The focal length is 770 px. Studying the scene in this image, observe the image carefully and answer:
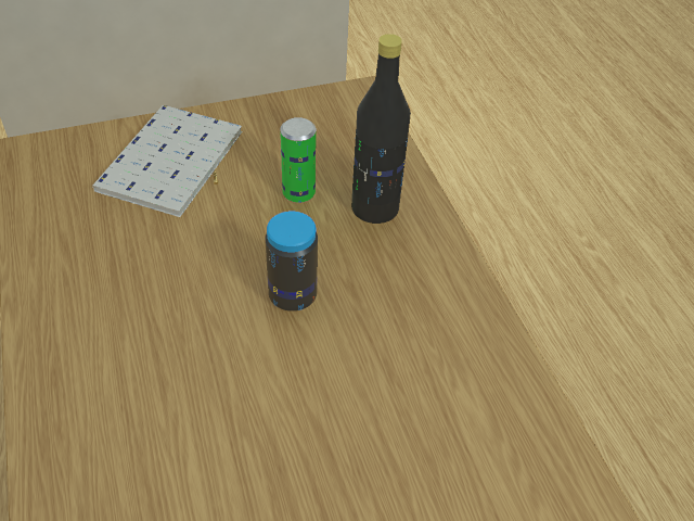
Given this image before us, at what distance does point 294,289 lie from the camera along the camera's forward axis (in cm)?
103.6

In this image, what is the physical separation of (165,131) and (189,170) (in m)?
0.112

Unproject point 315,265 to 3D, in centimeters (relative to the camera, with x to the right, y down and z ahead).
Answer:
(-4.3, 0.7, 103.0)

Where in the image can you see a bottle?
(381,139)

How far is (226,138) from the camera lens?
4.273ft

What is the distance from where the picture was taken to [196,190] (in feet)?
4.029

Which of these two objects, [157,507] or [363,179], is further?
[363,179]

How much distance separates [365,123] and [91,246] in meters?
0.450

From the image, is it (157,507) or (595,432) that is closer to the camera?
(157,507)

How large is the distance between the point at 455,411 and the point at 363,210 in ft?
1.171

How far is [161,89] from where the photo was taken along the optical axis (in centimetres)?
155.9

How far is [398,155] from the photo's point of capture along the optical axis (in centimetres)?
110.8

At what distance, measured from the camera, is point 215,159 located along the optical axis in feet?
4.154

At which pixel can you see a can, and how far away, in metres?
(298, 160), 1.152 metres

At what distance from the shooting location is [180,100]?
1.593m

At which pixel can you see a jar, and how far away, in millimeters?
(292, 261), 993 millimeters

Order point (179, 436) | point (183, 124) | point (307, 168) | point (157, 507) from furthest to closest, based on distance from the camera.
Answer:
point (183, 124), point (307, 168), point (179, 436), point (157, 507)

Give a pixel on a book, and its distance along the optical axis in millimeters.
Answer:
[168, 161], 1259 millimeters

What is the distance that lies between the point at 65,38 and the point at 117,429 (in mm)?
813

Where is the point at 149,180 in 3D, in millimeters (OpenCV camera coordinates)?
(-317, -128, 1226)

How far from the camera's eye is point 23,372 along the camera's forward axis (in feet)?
3.262
